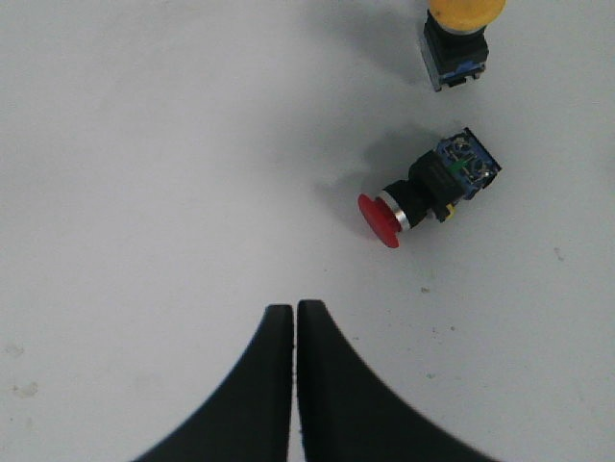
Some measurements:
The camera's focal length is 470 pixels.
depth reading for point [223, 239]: 32.9 cm.
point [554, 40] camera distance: 31.4 cm.
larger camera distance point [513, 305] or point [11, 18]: Point [11, 18].
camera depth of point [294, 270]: 31.5 cm.
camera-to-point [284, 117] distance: 33.8 cm.
